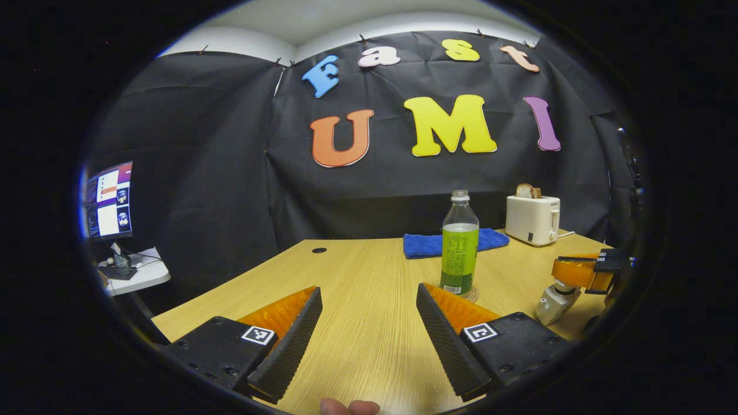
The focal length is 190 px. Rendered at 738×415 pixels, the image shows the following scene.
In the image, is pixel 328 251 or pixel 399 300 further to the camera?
pixel 328 251

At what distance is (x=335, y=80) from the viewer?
0.769m

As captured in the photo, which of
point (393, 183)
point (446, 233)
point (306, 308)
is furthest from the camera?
point (393, 183)

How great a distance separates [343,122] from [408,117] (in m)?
0.281

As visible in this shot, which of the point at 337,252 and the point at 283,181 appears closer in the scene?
the point at 337,252

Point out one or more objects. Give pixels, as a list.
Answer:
- teapot [552,301]

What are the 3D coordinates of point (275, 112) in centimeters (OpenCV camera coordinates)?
(-51.6, -60.2, 82.7)

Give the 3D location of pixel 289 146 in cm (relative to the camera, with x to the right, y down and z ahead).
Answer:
(-37.6, -33.3, 79.5)

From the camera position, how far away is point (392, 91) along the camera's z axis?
0.672 meters

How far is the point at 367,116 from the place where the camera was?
71.4cm

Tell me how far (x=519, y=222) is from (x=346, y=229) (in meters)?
0.642

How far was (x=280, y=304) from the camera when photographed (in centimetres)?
10.1

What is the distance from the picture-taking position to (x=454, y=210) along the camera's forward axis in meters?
0.264

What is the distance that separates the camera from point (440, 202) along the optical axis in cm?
63.3

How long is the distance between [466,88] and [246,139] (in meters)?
1.034

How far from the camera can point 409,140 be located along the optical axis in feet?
2.166

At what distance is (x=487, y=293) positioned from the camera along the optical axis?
24.8cm

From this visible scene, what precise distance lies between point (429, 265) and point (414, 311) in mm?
192
